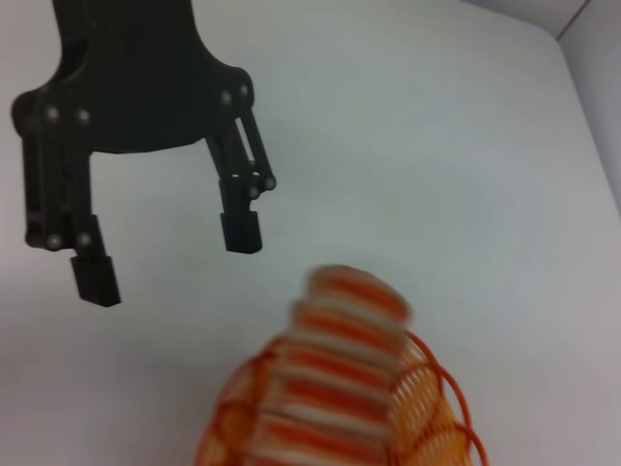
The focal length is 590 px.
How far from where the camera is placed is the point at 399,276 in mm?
387

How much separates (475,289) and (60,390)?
262mm

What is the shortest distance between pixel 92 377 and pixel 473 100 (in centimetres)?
38.9

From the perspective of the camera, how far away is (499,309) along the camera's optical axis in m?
0.399

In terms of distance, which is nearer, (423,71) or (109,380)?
(109,380)

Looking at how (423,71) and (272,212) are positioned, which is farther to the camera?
(423,71)

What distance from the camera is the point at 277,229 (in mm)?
378

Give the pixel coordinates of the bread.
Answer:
(335, 369)

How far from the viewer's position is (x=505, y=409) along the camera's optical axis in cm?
35.7

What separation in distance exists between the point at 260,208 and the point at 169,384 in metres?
0.130

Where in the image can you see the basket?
(436, 408)

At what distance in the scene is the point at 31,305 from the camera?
0.302 metres

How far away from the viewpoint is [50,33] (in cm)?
40.8

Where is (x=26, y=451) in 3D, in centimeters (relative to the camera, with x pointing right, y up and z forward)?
(-13.0, -9.7, 26.5)

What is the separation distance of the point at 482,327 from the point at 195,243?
7.58 inches

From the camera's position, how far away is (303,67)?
474 mm

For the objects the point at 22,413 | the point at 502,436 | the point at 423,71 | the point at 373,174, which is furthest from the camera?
the point at 423,71

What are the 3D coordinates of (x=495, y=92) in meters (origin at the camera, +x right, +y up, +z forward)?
(0.163, 0.130, 0.541)

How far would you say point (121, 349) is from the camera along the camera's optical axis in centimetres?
30.4
